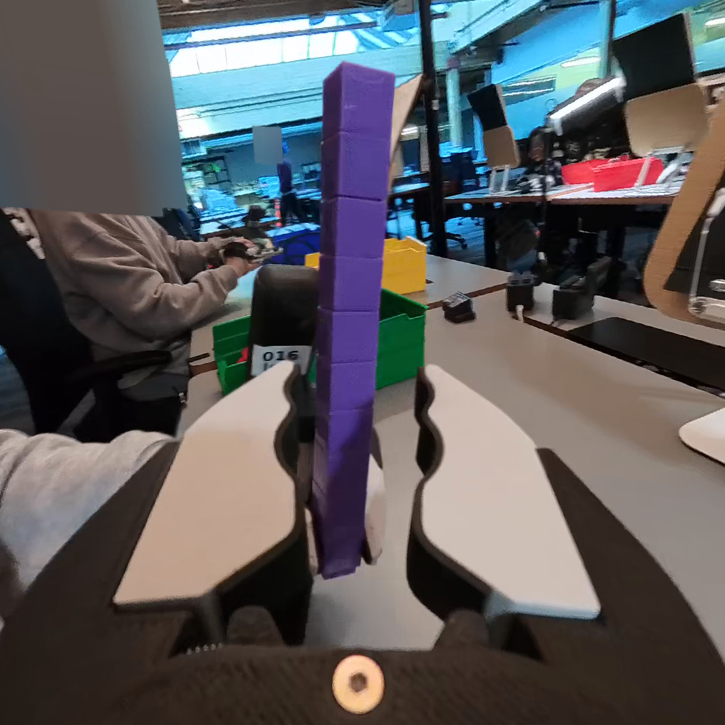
From the viewpoint of this photo, point (575, 582) is 0.06 m away.
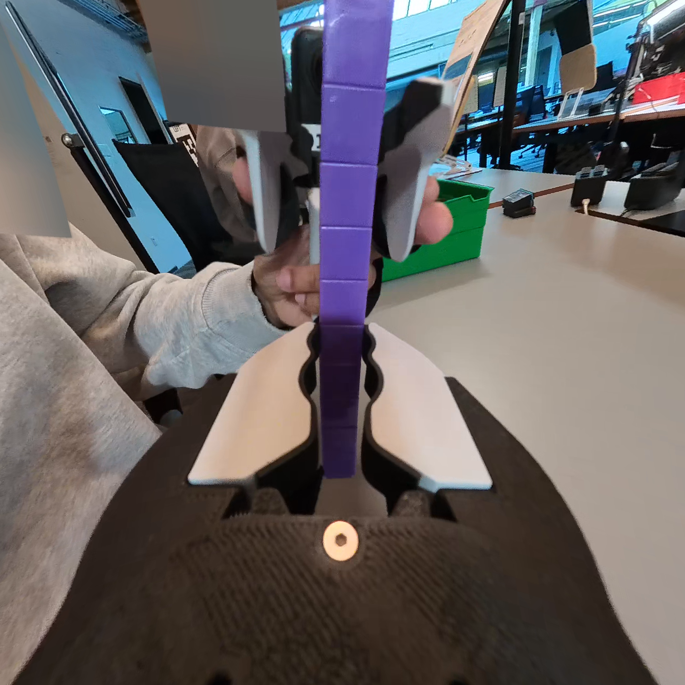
From the viewpoint of this photo, point (331, 126) is 0.09 m away.
